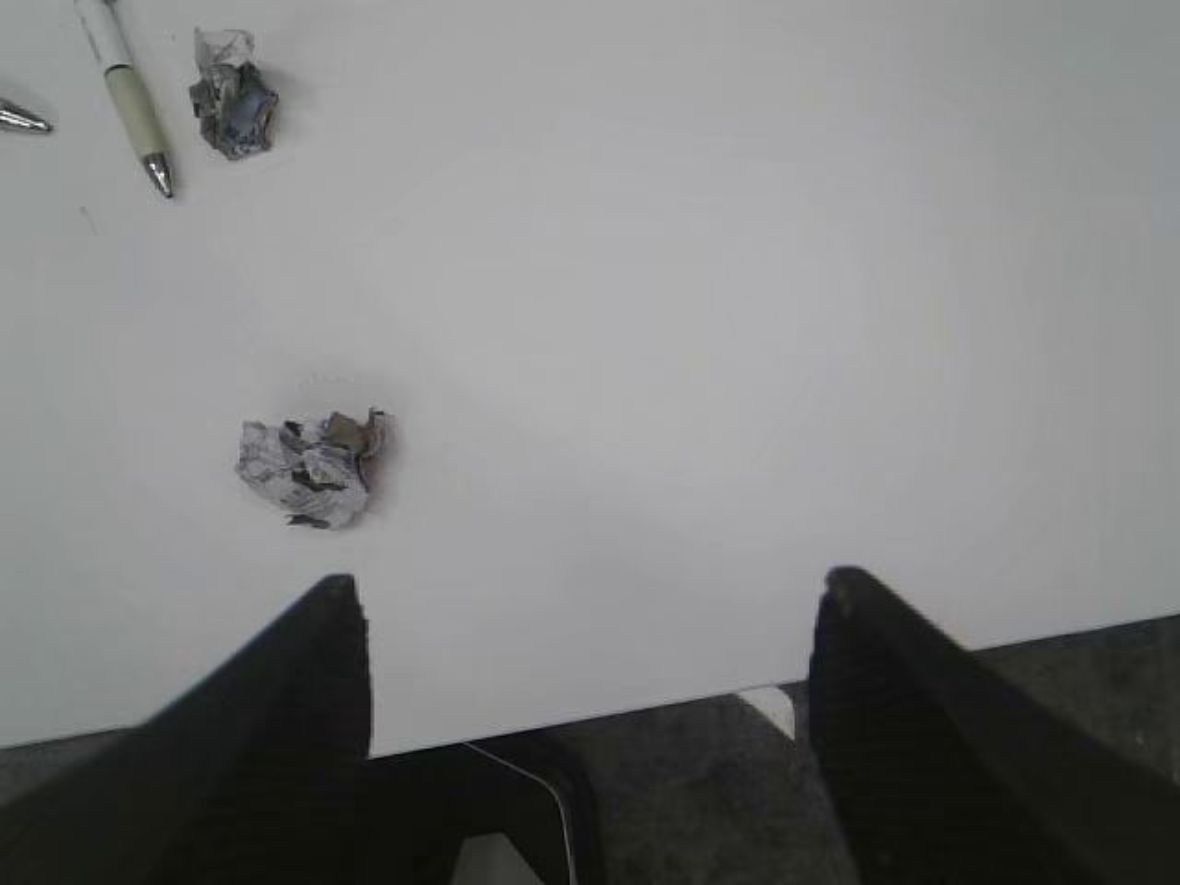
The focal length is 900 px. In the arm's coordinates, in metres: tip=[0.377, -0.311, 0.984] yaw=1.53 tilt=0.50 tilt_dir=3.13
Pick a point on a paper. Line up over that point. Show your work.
Paper: pixel (305, 465)
Going straight down, the gripper lands at: (585, 518)
Offset right in the image ≈ -0.096 m
Offset up in the image ≈ 0.020 m
Image right, in the arm's axes = (cos(yaw), sin(yaw)) = (cos(1.53), sin(1.53)) = (0.041, 0.999)
Image up, in the arm's axes = (-sin(yaw), cos(yaw)) = (-0.999, 0.041)
Move = offset right × image right + offset up × image up = -0.096 × (0.041, 0.999) + 0.020 × (-0.999, 0.041) = (-0.024, -0.095) m
New position = tip + move = (0.377, -0.311) + (-0.024, -0.095) = (0.353, -0.406) m
Distance to move = √((-0.024)² + (-0.095)²) = 0.098 m
Lined up before the move (within 0.02 m)? 0.098 ≥ 0.02, so no
